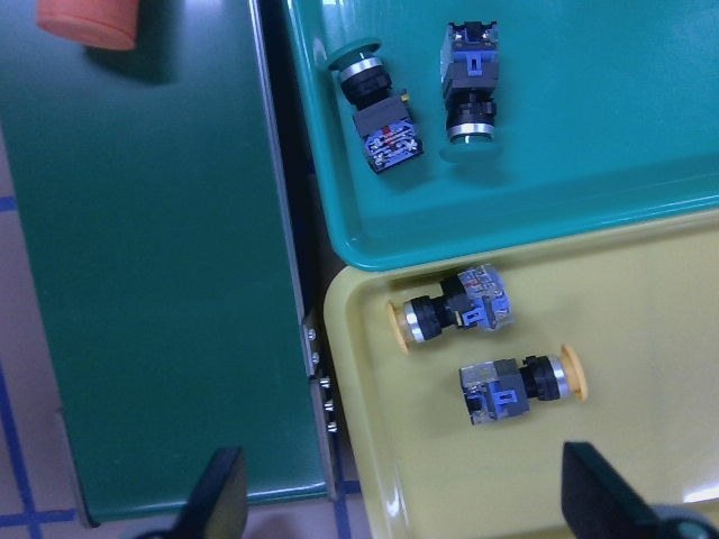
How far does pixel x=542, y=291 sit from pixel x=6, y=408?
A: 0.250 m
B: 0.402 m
B: 0.402 m
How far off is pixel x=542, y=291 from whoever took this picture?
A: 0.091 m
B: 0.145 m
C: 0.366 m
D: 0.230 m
C: 0.366 m
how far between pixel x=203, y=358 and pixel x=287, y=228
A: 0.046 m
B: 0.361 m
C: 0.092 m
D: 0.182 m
C: 0.092 m
